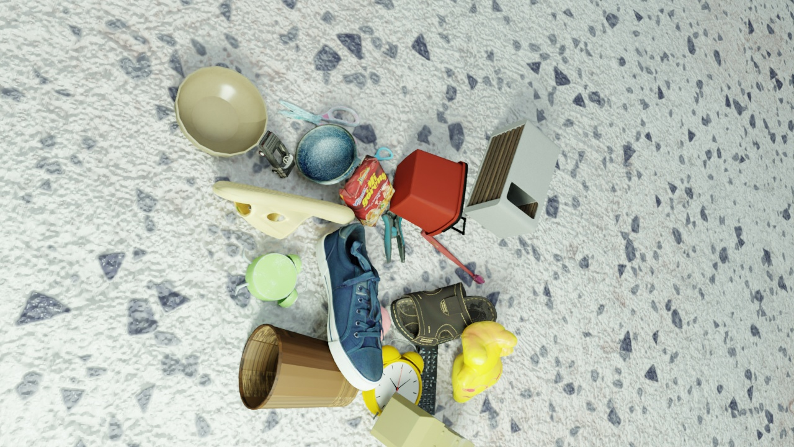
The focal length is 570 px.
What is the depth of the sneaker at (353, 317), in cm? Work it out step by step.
Edges: (342, 226), (363, 390)
Actual size across the view: about 27.9 cm
Size in pixels = sqrt((363 - 342)^2 + (390 - 226)^2) = 165 px
Depth = focal length * actual size / size in pixels = 570 * 27.9 / 165 = 96.4 cm
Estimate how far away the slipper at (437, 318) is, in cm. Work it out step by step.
Edges: (394, 326), (492, 304)
Actual size across the view: about 20.3 cm
Size in pixels = sqrt((492 - 394)^2 + (326 - 304)^2) = 100 px
Depth = focal length * actual size / size in pixels = 570 * 20.3 / 100 = 115.7 cm
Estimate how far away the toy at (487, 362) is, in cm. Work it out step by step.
Edges: (497, 322), (457, 402)
Actual size across the view: about 17.5 cm
Size in pixels = sqrt((497 - 457)^2 + (402 - 322)^2) = 89 px
Depth = focal length * actual size / size in pixels = 570 * 17.5 / 89 = 112.1 cm
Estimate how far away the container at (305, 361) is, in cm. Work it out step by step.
Edges: (238, 390), (358, 390)
Actual size across the view: about 19.7 cm
Size in pixels = 358 - 238 = 120 px
Depth = focal length * actual size / size in pixels = 570 * 19.7 / 120 = 93.6 cm
